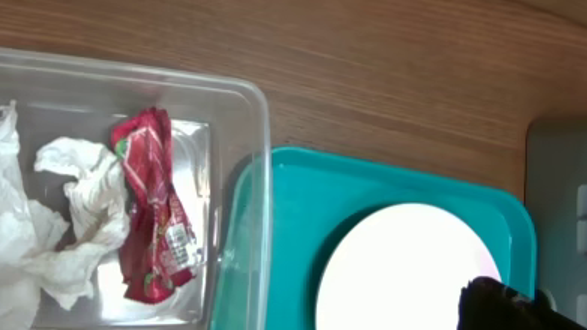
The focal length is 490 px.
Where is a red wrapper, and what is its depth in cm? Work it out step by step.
Position in the image: (156, 255)
Edges: (147, 110), (161, 300)
Size in pixels = √((161 - 147)² + (300 - 110)²) = 191 px
True size ≈ 13.3 cm
Depth = focal length × true size / size in pixels = 490 × 13.3 / 191 = 34.1 cm
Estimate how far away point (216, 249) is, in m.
0.389
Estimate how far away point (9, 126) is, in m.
0.315
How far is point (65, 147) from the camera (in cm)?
34.9
